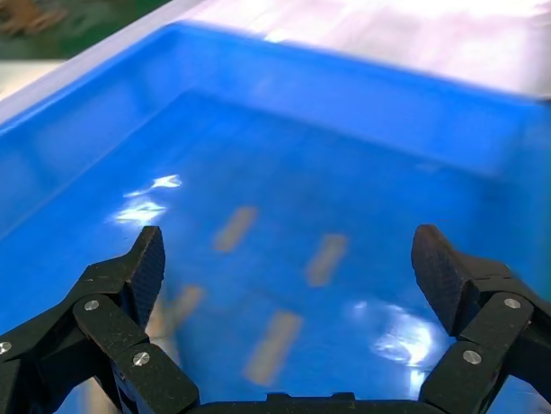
depth of point (367, 360): 0.232 meters
farther from lens, point (493, 13) or point (192, 220): Point (493, 13)
range to point (546, 76): 0.440 meters
farther object (point (297, 252) | point (22, 369)): Point (297, 252)
camera range to point (546, 376): 0.103 meters
point (297, 252) → point (192, 220) length: 0.087 meters
